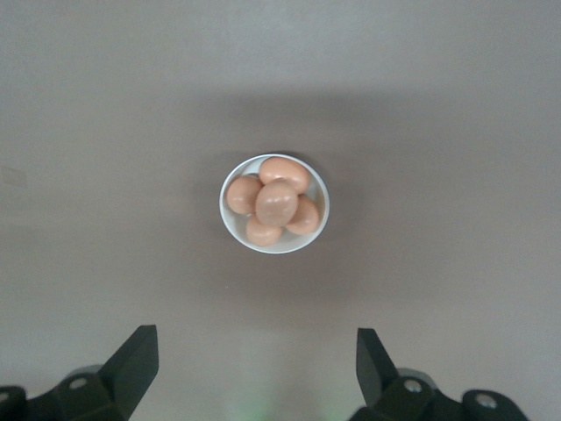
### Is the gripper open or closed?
Open

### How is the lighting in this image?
Dim and soft, with diffuse shadows

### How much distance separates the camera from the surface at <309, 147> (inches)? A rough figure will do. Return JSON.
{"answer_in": 16}

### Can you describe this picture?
A white bowl holding several brown eggs sits on a plain grey surface, with two black gripper fingers at the bottom of the view.

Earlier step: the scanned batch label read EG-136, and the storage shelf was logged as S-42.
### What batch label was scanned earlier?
EG-136

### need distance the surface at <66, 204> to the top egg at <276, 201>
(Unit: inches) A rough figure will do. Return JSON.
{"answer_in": 11}

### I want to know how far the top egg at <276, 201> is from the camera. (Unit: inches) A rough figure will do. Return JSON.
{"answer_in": 14}

